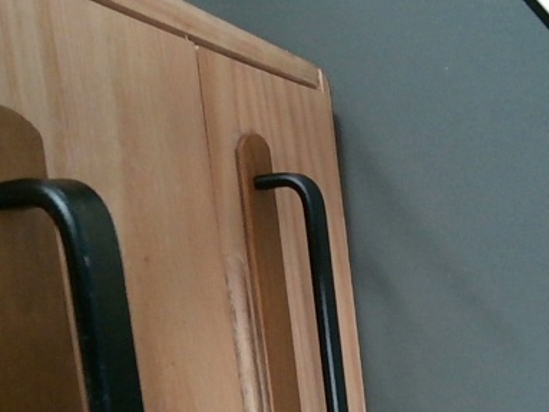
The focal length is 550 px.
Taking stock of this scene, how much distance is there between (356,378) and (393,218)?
11.8 cm

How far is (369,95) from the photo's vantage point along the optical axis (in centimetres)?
39.1

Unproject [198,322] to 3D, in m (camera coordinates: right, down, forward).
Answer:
(-0.031, 0.048, 0.224)

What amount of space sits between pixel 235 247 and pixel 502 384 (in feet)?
0.722

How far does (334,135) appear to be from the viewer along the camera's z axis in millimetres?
399

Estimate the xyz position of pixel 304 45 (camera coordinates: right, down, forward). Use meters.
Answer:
(0.022, -0.116, 0.412)

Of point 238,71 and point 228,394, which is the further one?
point 238,71

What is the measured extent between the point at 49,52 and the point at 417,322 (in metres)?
0.295

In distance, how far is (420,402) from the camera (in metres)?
0.381

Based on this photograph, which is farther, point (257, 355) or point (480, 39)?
point (480, 39)

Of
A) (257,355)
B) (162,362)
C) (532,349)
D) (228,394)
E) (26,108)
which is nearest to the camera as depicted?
(26,108)

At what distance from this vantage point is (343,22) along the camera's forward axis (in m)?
0.398

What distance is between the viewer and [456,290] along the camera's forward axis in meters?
0.367

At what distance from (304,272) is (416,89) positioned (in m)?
0.152

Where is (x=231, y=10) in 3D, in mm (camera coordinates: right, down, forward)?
(-32, -149, 440)

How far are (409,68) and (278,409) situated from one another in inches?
9.40

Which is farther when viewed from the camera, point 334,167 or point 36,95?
point 334,167

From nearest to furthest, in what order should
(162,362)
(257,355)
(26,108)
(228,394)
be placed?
(26,108) → (162,362) → (228,394) → (257,355)

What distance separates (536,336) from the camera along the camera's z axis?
344 millimetres

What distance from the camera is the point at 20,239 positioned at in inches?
6.03

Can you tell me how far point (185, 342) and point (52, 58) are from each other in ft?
0.363

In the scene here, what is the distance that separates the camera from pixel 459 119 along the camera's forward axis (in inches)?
14.27

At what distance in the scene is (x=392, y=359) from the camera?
0.390 metres
